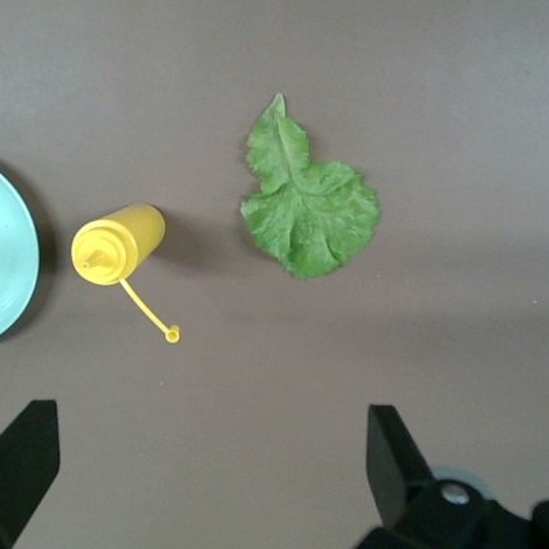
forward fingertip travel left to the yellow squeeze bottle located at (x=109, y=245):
20.5 centimeters
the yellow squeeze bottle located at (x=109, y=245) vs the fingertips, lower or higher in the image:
Higher
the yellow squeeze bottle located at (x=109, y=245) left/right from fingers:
Left: 8.5 centimeters
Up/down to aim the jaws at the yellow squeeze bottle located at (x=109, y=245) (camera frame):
Up
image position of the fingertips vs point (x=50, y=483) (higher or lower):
Higher
